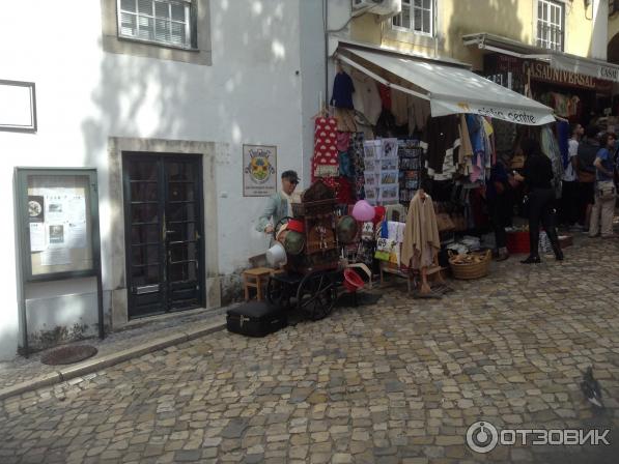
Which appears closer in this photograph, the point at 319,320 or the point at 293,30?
the point at 319,320

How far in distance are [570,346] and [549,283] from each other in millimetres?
2311

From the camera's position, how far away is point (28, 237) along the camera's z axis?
589cm

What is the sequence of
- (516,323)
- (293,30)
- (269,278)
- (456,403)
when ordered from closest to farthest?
1. (456,403)
2. (516,323)
3. (269,278)
4. (293,30)

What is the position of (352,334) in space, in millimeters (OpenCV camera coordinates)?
(450, 1081, 5960)

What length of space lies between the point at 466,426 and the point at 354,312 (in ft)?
9.81

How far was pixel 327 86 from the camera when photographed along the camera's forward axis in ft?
27.9

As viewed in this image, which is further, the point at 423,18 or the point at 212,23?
the point at 423,18

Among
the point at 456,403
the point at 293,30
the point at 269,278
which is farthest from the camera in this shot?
the point at 293,30

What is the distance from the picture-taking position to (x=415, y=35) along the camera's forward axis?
982 centimetres

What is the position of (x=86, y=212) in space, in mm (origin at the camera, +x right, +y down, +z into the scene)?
(-2481, -213, 6272)

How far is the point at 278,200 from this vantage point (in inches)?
275

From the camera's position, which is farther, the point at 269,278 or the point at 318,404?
the point at 269,278

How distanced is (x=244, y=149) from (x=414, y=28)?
171 inches

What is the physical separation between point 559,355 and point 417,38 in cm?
669

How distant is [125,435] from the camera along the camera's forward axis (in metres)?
4.19

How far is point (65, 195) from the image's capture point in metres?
6.14

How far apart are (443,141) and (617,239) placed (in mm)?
3587

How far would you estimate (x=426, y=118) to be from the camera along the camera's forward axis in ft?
30.6

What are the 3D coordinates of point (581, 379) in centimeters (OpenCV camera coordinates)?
(211, 115, 438)

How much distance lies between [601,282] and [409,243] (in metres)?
2.45

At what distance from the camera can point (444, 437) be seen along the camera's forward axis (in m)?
3.77

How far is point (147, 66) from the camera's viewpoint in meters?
6.77
